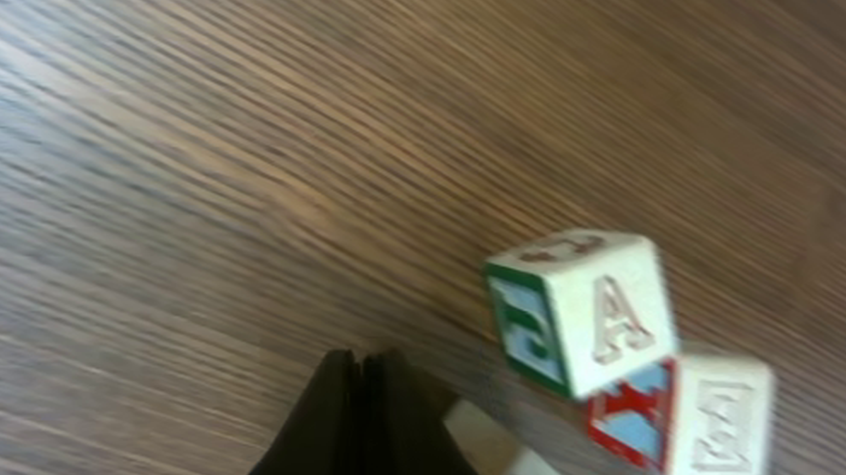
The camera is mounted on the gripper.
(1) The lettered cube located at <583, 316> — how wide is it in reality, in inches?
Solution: roughly 1.6 inches
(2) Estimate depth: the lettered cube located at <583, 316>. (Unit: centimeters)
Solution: roughly 12.2 centimeters
